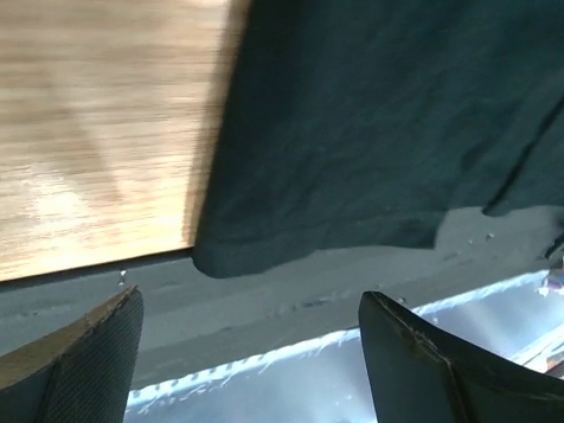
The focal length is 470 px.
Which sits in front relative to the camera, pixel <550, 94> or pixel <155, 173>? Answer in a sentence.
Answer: Pixel <155, 173> is closer.
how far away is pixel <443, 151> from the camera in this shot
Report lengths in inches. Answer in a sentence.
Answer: Pixel <443, 151> sits about 7.7 inches away.
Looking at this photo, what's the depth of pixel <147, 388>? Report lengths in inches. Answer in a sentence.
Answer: The camera is 9.7 inches from pixel <147, 388>.
